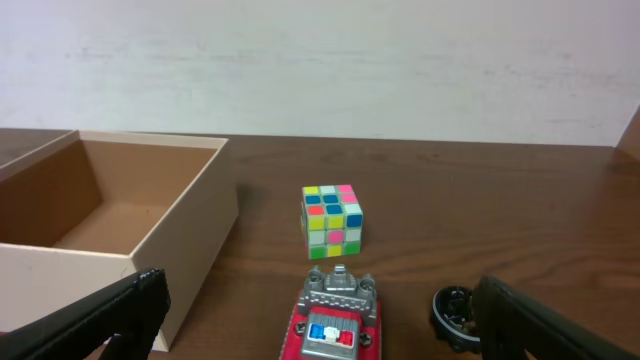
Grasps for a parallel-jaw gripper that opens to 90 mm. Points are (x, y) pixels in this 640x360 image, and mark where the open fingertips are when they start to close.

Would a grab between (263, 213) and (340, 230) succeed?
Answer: No

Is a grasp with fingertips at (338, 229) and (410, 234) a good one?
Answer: No

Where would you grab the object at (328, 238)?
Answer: [[290, 222], [367, 220]]

